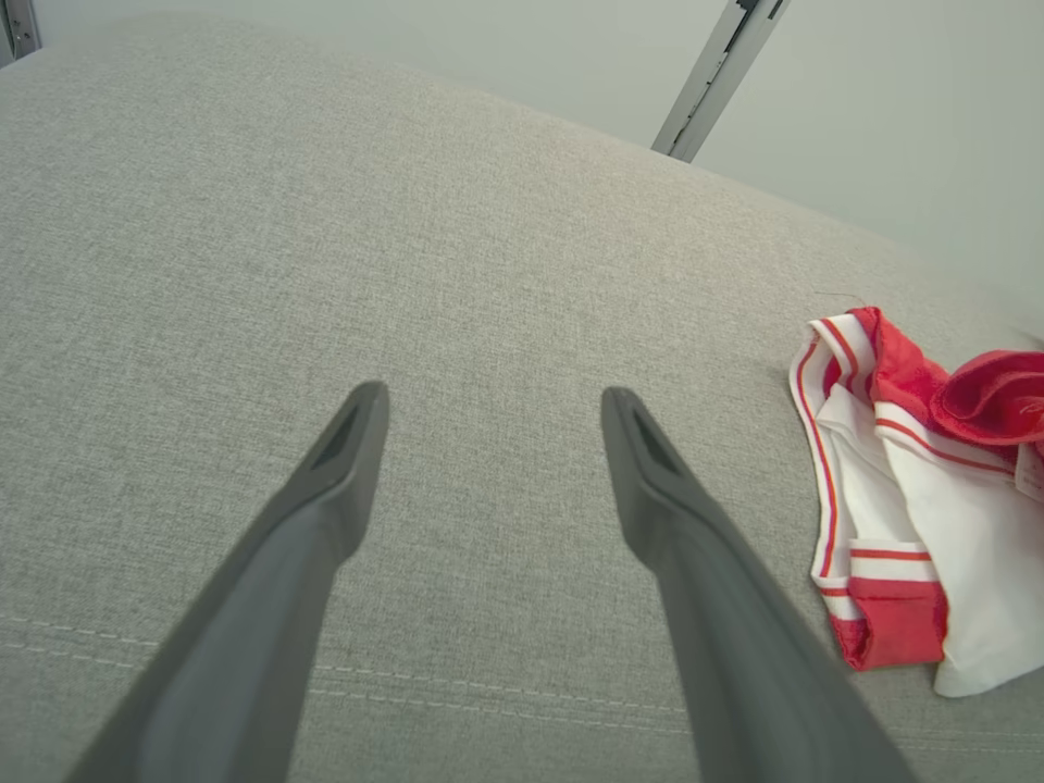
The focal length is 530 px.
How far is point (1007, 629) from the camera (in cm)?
23.0
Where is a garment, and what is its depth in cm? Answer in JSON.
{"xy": [940, 583], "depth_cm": 22.7}
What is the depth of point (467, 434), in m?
0.223
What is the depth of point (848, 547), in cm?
23.2
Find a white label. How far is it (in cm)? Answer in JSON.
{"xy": [1031, 485], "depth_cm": 26.5}
